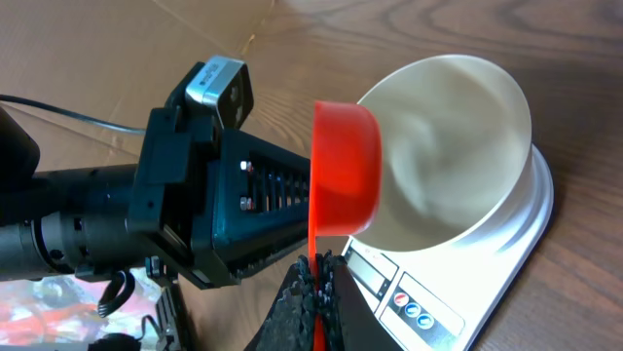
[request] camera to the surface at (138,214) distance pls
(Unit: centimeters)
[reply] roughly 11.8 cm
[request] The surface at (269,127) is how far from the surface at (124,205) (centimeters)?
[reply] roughly 51.0 cm
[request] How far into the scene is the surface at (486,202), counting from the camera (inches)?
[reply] roughly 10.0 in
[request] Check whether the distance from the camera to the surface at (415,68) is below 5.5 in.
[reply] no
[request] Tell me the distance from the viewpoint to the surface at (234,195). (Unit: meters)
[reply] roughly 0.147 m
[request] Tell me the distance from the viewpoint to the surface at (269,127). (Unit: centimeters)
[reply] roughly 64.4 cm
